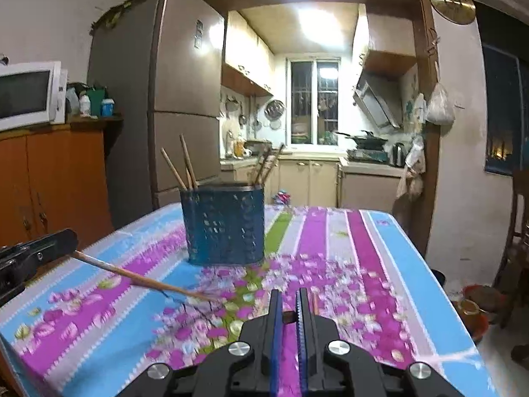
object width the blue perforated utensil holder (centimeters): 14.4
the blue perforated utensil holder z distance from camera (centimeters): 42.8
distance camera to the flowered cloth at column 81, row 331 (centimeters): 25.7
